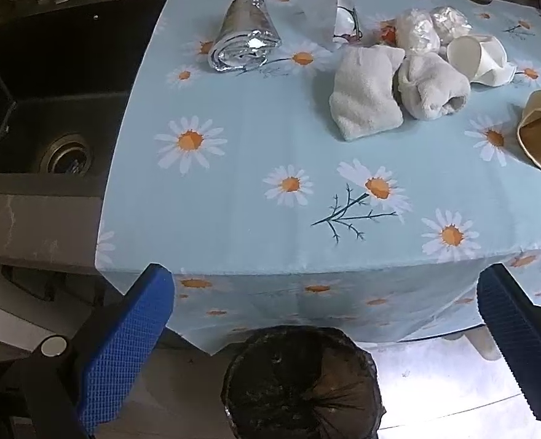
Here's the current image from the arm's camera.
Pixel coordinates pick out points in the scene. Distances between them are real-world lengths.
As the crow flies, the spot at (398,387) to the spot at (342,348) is 23.4 in.
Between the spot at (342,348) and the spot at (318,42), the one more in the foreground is the spot at (318,42).
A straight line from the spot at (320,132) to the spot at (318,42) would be 5.4 in long.
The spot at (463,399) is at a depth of 38.8 in.
